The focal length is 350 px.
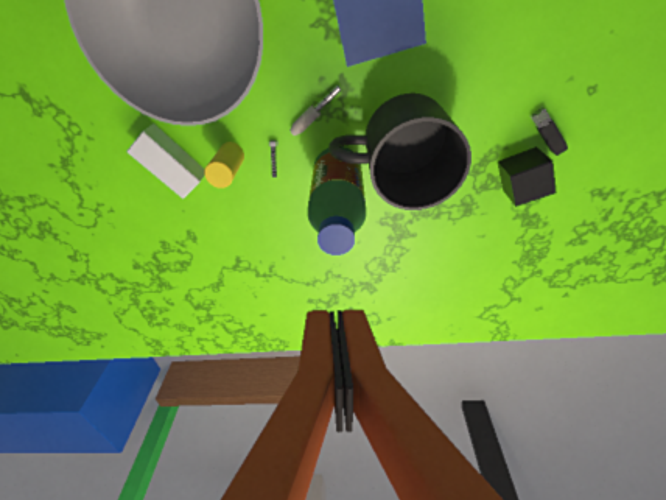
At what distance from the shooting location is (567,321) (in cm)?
52.6

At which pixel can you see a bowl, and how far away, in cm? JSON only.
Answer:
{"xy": [167, 27], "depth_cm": 30.3}

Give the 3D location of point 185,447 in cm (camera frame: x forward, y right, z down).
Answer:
(228.9, -98.2, 131.3)

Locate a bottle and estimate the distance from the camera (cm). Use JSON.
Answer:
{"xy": [336, 203], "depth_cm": 28.9}

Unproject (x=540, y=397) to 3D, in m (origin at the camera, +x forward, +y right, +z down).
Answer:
(1.809, 1.023, 0.731)

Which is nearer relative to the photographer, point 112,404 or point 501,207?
point 501,207

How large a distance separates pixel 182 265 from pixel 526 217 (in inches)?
17.33

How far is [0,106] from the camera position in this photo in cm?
34.8

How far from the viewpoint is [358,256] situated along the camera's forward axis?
46.0cm

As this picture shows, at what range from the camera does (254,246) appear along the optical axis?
1.489 feet

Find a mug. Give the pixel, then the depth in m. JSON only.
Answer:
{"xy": [411, 153], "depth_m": 0.372}

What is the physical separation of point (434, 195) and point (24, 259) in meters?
0.556

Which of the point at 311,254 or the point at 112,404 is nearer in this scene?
the point at 311,254

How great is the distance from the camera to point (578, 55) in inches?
12.64

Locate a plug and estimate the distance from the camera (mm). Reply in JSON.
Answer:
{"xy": [313, 112], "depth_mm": 339}

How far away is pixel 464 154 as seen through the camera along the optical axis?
0.305 m

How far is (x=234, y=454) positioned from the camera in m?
2.318

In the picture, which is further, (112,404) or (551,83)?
(112,404)

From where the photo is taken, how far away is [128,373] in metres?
1.505

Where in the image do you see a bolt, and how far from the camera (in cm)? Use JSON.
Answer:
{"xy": [273, 156], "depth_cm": 37.2}

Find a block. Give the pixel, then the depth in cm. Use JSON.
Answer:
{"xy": [167, 161], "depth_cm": 35.5}

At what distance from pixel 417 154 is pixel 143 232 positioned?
13.80 inches

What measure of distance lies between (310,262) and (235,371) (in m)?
1.348
